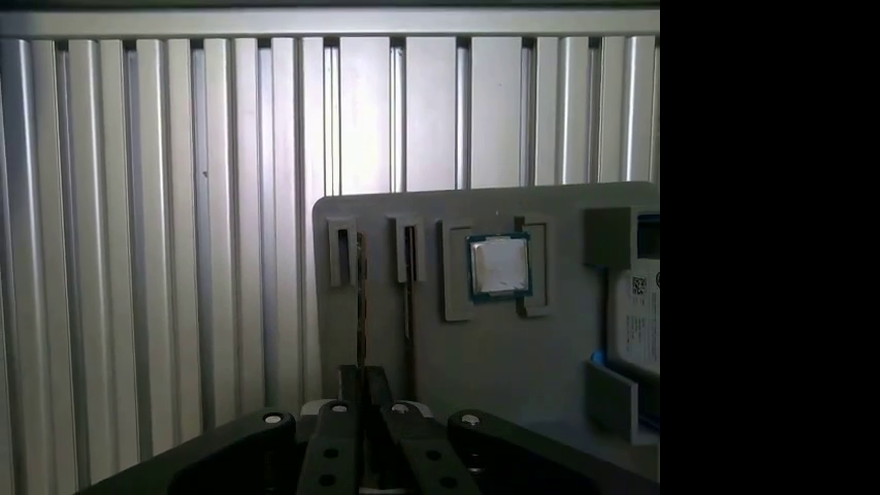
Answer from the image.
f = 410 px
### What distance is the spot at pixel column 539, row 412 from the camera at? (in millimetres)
Roughly 245 millimetres

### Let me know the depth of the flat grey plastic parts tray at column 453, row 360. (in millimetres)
Roughly 242 millimetres

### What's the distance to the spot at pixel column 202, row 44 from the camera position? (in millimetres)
Roughly 240 millimetres

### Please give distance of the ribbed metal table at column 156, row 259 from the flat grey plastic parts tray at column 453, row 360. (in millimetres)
Roughly 188 millimetres

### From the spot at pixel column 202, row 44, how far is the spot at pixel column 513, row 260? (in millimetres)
Roughly 220 millimetres

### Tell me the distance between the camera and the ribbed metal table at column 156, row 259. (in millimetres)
Roughly 243 millimetres

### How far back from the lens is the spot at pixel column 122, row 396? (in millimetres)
Roughly 248 millimetres

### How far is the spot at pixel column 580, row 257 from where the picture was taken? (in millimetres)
Roughly 239 millimetres

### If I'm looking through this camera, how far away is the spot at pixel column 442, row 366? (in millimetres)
Roughly 242 millimetres

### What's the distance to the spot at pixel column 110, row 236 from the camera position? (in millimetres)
Roughly 242 millimetres

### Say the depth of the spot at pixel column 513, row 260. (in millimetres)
Roughly 228 millimetres

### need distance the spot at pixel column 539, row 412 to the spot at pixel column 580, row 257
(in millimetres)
Roughly 96 millimetres

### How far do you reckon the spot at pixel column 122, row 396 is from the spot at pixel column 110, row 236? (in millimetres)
Roughly 98 millimetres

